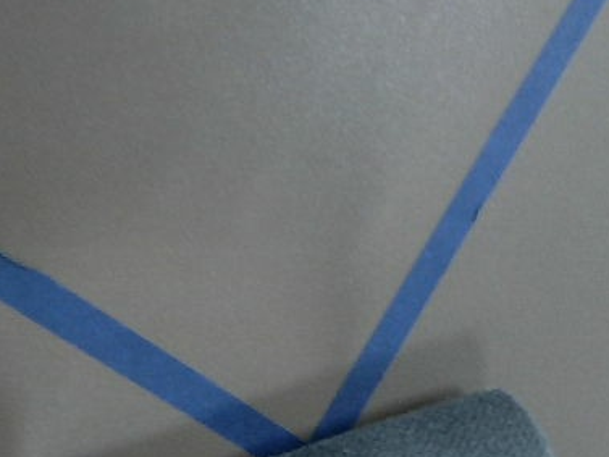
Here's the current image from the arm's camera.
Operator: Is point 71,209 less than 300 millimetres away from where the picture was taken? Write 1 for yes and 0 for no.
Robot: 1
Operator: How far away does point 184,399 sit from the point where this was shot?
Robot: Roughly 186 millimetres.
Operator: How far off is point 151,71 from whoever took this picture?
Robot: Roughly 171 millimetres.
Operator: How much extra depth does point 504,286 have over point 239,233?
Robot: Roughly 38 millimetres.
Operator: Can you measure point 239,233 to point 485,76?
Robot: Roughly 83 millimetres.
Operator: Guess how far point 369,225 is from the lens.
Robot: Roughly 203 millimetres.
